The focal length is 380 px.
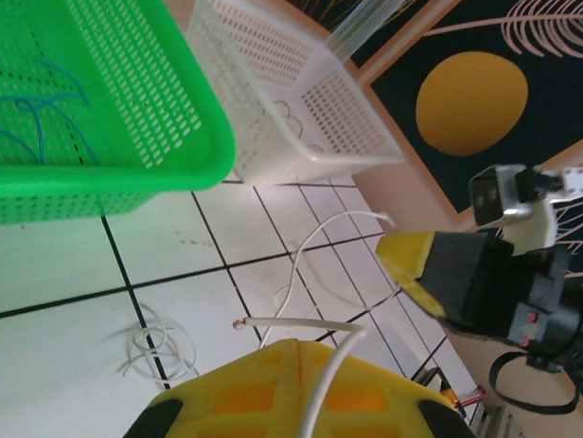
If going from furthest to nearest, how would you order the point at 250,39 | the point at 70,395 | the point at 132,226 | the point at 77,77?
1. the point at 250,39
2. the point at 77,77
3. the point at 132,226
4. the point at 70,395

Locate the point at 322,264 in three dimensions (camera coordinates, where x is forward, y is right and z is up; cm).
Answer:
(47.5, 3.9, -5.7)

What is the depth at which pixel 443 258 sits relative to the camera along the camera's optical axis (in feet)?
0.794

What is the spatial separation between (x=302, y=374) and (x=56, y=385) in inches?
8.06

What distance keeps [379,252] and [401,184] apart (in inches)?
19.05

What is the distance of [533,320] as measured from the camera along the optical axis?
216mm

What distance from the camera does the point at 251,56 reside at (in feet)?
1.863

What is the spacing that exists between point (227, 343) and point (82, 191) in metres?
0.179

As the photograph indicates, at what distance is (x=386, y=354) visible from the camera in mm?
465

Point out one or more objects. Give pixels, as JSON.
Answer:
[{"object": "thin white cable", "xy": [326, 374]}]

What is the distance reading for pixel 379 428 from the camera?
58mm

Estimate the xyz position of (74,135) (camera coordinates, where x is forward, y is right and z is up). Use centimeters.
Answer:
(30.8, -18.0, 7.0)

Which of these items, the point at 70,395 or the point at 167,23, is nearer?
the point at 70,395

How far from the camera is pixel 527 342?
214 millimetres

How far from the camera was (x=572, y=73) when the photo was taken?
0.567 m

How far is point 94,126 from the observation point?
327 mm

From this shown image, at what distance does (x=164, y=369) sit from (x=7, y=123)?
0.213m
